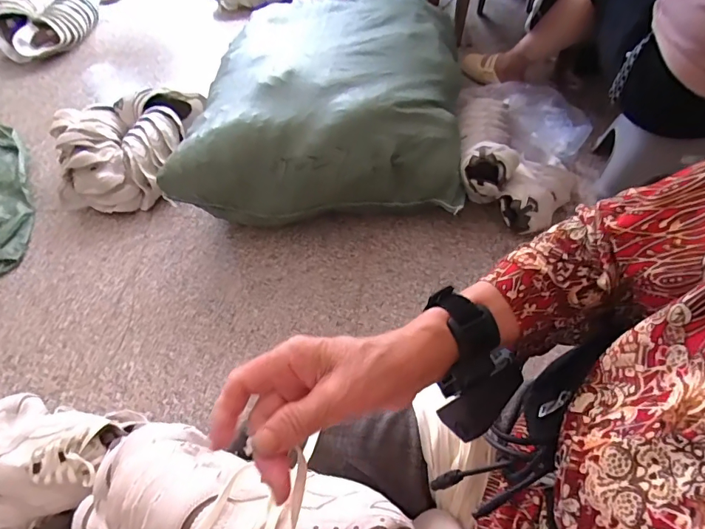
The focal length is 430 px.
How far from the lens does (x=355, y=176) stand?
1036 millimetres

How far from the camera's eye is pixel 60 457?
636 mm

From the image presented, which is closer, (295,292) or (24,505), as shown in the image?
(24,505)

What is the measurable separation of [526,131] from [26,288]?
1524mm

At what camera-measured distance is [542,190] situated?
1049mm

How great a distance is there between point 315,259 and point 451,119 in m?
0.519

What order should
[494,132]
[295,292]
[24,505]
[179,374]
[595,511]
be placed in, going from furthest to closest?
[494,132] → [295,292] → [179,374] → [24,505] → [595,511]

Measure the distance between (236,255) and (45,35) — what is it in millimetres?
1562

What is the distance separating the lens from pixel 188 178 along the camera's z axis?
3.311 feet

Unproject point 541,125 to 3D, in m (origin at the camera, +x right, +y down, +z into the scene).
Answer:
(0.614, -0.451, 1.386)

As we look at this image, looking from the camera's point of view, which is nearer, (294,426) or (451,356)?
(294,426)

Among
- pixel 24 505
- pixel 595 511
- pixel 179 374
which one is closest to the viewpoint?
pixel 595 511

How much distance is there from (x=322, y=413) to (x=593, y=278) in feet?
0.738

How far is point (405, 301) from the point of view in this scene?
102.2cm

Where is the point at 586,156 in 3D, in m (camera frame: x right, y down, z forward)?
(0.693, -0.321, 1.261)

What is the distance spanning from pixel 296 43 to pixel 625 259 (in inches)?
43.80

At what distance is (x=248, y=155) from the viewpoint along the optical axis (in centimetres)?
99.0

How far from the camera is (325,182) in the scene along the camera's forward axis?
3.364 ft

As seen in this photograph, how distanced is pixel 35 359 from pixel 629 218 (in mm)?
1216

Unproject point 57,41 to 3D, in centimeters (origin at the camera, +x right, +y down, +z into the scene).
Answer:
(-128.6, -97.0, 185.4)

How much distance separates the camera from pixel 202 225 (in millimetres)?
1234

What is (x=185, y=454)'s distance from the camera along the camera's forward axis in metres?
0.379
